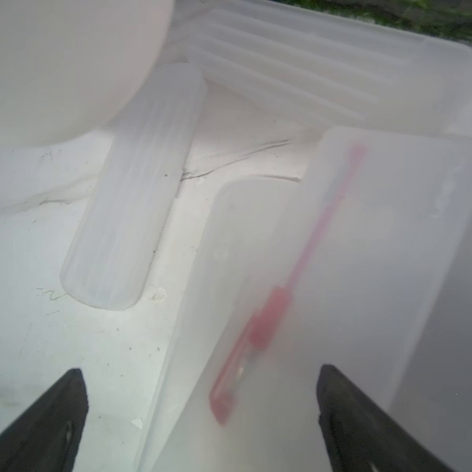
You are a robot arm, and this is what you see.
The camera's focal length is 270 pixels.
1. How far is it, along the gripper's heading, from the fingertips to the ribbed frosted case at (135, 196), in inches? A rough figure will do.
7 inches
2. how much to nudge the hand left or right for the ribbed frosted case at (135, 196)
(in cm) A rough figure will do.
6 centimeters left
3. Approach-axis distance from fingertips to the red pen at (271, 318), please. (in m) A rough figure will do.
0.04 meters
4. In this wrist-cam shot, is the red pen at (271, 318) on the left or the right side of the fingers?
Right
